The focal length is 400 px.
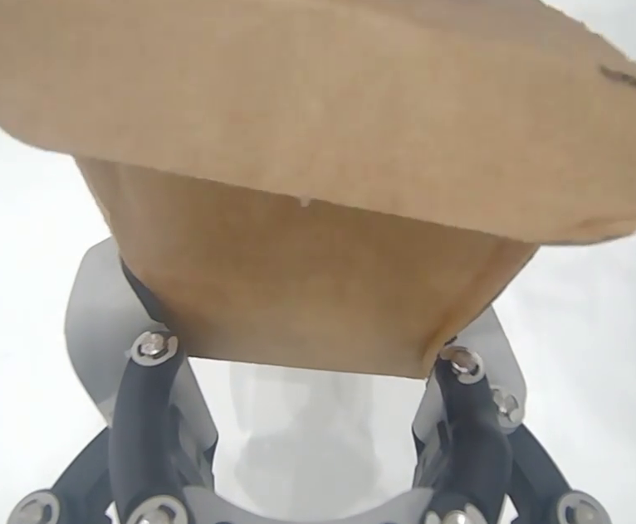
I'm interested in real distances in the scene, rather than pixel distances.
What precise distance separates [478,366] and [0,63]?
10.4cm

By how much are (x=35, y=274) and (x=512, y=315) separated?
0.260 metres

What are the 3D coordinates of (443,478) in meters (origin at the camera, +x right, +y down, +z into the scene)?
(0.023, 0.039, 0.071)

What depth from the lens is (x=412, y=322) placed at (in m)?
0.093

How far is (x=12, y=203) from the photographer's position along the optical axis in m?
0.247

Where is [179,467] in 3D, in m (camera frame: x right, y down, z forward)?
(-0.025, 0.038, 0.072)

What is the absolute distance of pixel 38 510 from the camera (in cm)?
7.0

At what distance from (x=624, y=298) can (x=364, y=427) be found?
0.141 m

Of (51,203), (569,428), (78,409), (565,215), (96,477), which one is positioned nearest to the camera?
(565,215)

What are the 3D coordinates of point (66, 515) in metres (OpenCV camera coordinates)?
(-0.047, 0.047, 0.071)

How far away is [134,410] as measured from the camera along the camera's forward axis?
0.247ft

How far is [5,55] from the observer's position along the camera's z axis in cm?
5.1

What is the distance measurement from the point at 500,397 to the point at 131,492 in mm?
77

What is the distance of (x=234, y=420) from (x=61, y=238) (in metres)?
0.153

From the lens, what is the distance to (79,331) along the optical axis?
9.0cm

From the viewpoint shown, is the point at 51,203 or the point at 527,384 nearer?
the point at 527,384

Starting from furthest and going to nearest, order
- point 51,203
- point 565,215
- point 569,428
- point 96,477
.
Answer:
point 51,203 > point 569,428 > point 96,477 > point 565,215

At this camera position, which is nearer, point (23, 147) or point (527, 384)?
point (527, 384)

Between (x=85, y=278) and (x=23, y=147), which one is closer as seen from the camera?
(x=85, y=278)

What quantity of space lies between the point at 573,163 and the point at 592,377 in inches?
6.48

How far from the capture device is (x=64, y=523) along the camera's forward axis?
0.226ft

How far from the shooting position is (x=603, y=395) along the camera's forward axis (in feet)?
0.566

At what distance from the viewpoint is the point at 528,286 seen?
0.196 m
